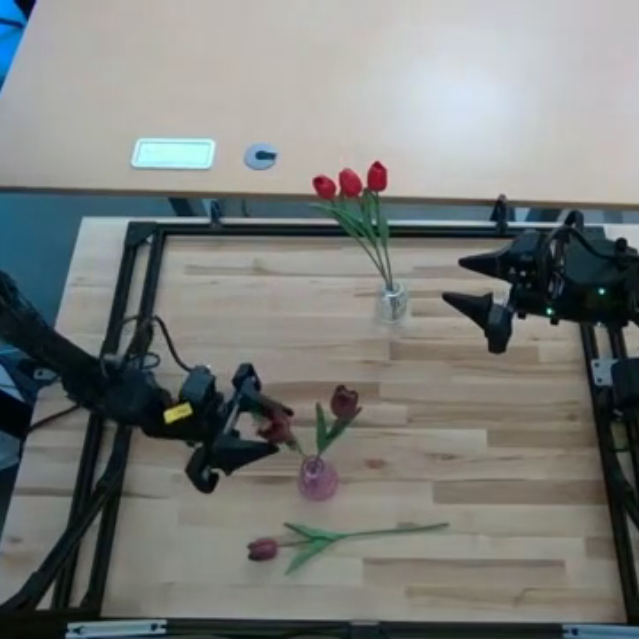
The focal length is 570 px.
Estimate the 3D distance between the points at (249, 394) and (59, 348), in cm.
25.3
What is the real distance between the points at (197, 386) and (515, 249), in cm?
41.9
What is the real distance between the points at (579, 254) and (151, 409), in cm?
54.3
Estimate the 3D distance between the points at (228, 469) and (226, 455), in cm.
2.0
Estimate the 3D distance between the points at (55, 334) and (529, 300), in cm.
60.4
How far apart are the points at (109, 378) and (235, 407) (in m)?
0.164
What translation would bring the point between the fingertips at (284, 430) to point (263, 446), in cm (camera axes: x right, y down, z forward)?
-2.4, 1.5, -2.3
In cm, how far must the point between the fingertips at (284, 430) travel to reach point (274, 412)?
3.8
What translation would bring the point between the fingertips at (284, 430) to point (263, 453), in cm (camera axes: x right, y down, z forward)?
-2.5, 2.6, -1.6
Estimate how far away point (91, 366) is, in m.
0.762
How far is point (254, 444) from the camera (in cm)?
70.5
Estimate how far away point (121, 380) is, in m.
0.707
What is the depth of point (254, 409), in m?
0.769
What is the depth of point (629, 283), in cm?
62.1
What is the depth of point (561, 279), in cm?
68.1
